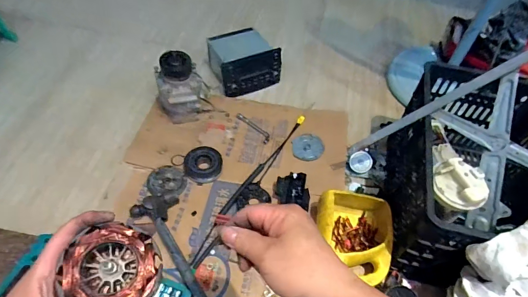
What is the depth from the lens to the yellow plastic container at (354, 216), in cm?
80.9
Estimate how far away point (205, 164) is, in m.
0.921
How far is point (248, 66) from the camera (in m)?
1.098
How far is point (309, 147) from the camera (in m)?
1.014
